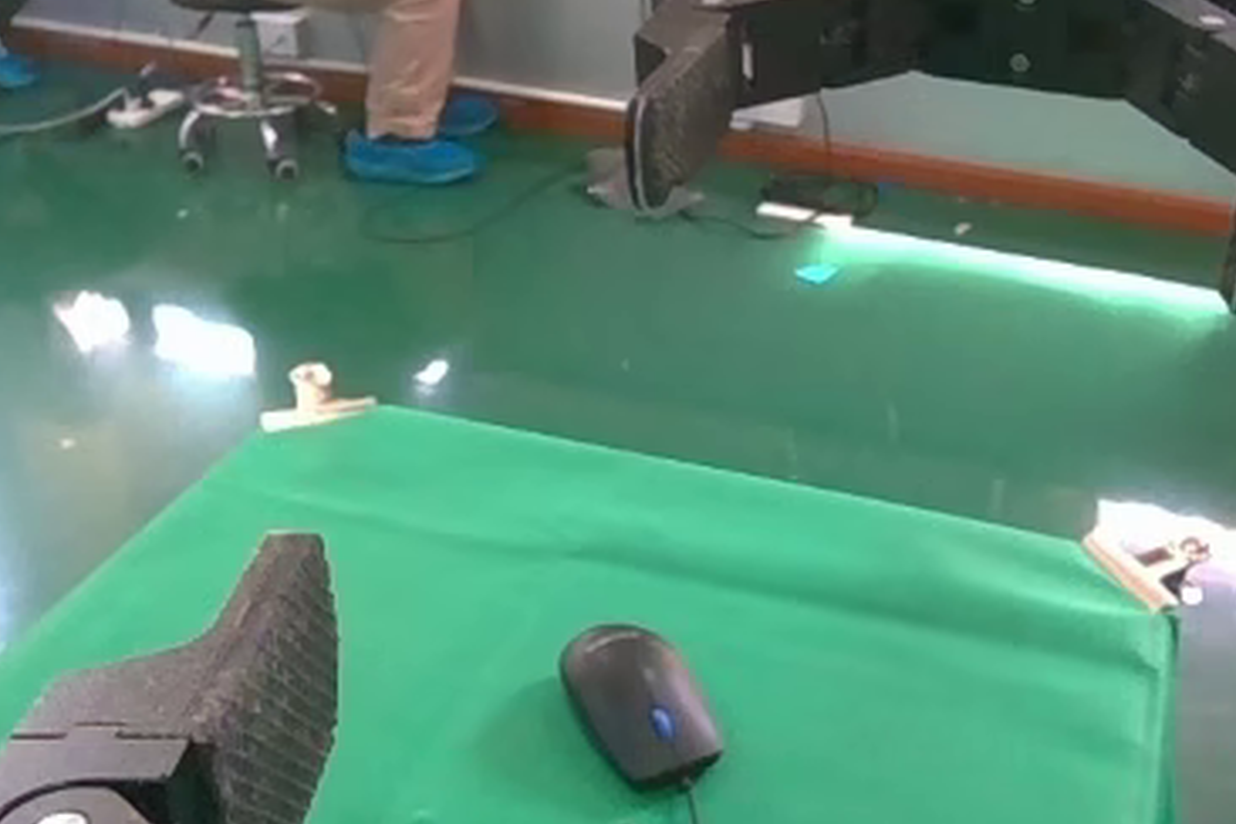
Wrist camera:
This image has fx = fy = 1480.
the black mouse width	6 centimetres
